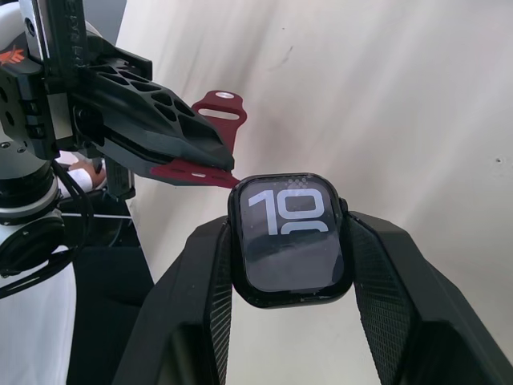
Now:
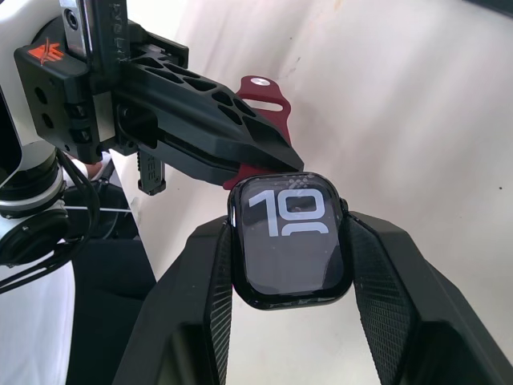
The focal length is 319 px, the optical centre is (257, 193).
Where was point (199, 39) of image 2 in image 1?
[181, 57]
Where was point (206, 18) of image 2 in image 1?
[187, 33]
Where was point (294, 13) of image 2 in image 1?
[260, 28]
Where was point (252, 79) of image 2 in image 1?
[217, 93]
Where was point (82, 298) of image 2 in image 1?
[83, 306]
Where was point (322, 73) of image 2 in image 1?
[283, 85]
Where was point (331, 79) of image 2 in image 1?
[290, 91]
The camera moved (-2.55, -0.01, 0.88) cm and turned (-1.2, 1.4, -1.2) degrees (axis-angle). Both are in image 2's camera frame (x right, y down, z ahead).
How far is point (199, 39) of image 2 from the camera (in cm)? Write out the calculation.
In image 1: (181, 57)
Lens distortion: small
Corrected for the turn = (181, 57) rotated by (1.2, -1.4, 1.2) degrees = (175, 46)
Shift in x = 175 - 199 = -24 px
Pixels from centre = 175 - 257 = -82 px
Depth = (focal length · move right - pixels from centre · move ahead) / shift = (319 · (-2.55) - (-82) · 0.88) / (-24) = (-813.45 - (-72.16)) / (-24) = -741.29 / (-24) = 30.9 cm
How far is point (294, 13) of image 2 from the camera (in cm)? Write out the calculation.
In image 1: (260, 28)
Lens distortion: small
Corrected for the turn = (260, 28) rotated by (1.2, -1.4, 1.2) degrees = (256, 19)
Shift in x = 256 - 294 = -38 px
Pixels from centre = 256 - 257 = -1 px
Depth = (focal length · move right - pixels from centre · move ahead) / shift = (319 · (-2.55) - (-1) · 0.88) / (-38) = (-813.45 - (-0.88)) / (-38) = -812.57 / (-38) = 21.4 cm
